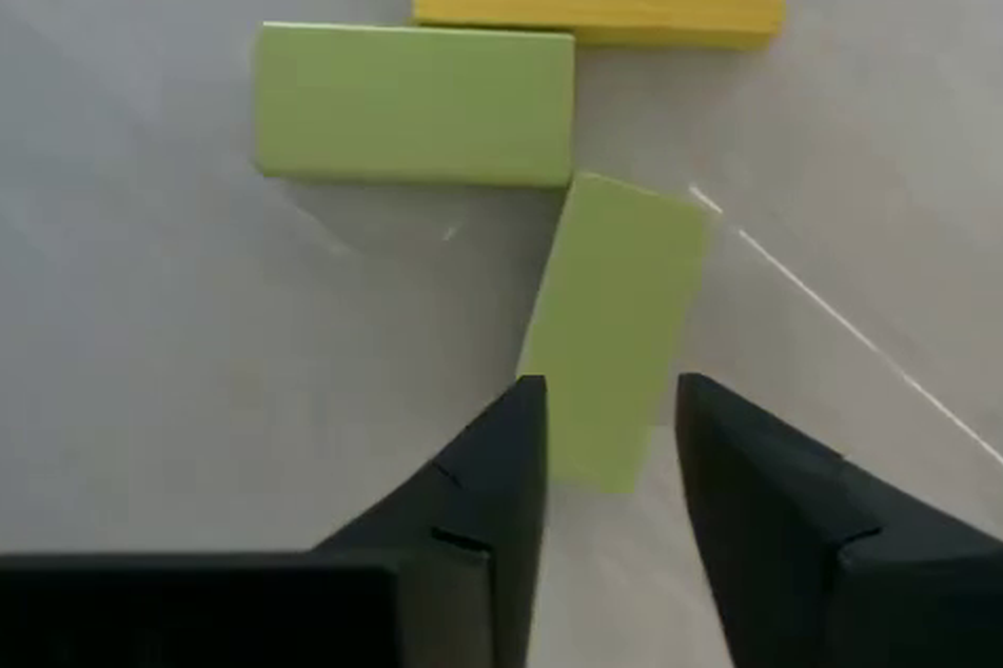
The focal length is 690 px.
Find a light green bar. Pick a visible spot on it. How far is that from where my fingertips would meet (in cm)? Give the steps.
Where the fingertips would meet: pixel (628, 412), depth ≈ 10.9 cm
Light green bar: pixel (618, 321), depth ≈ 13.1 cm
Forward = object depth - fingertip depth = 13.1 - 10.9 = 2.2 cm
Right of the fingertips ≈ 0.0 cm
Down from the fingertips ≈ -1.3 cm
Total distance = √(forward² + right² + down²) = √(2.2² + 0.0² + (-1.3)²) = 2.6 cm
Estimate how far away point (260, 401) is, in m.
0.154
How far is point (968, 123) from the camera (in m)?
0.153
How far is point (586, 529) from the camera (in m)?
0.159
